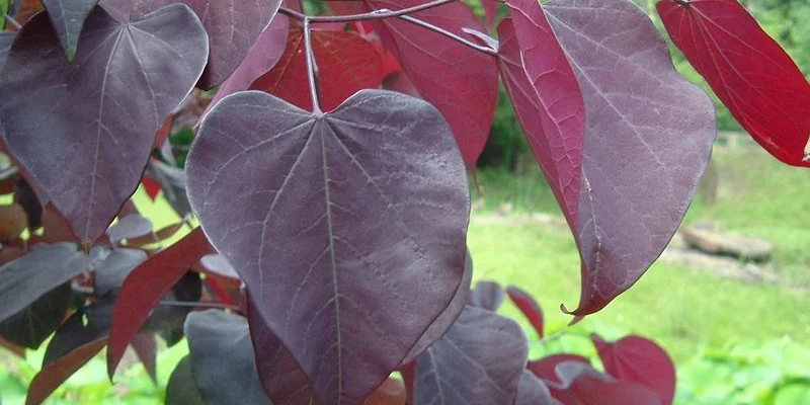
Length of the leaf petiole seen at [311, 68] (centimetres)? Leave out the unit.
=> 3.3
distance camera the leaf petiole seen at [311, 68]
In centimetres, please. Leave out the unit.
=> 39.6
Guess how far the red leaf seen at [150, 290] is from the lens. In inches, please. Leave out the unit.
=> 17.1
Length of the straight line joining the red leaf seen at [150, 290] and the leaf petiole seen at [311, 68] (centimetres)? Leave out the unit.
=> 10.7
